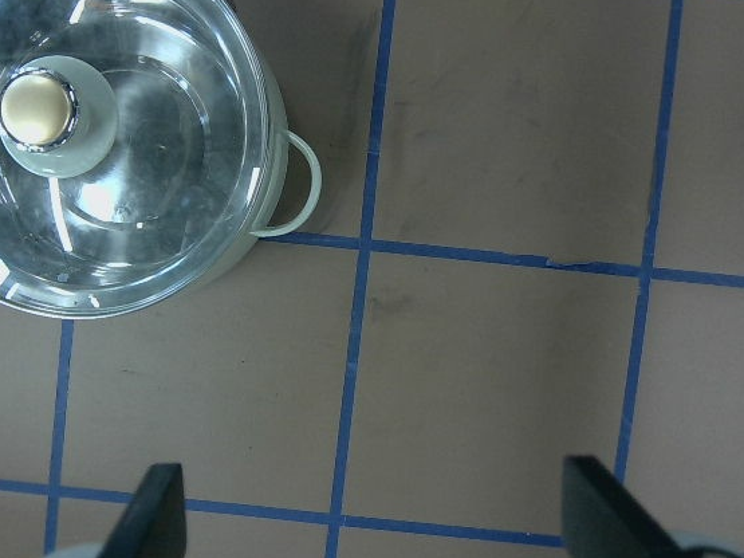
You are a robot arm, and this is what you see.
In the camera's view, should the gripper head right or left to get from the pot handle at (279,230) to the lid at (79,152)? Left.
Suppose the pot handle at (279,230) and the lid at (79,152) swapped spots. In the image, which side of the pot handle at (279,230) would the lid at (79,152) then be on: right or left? Right.
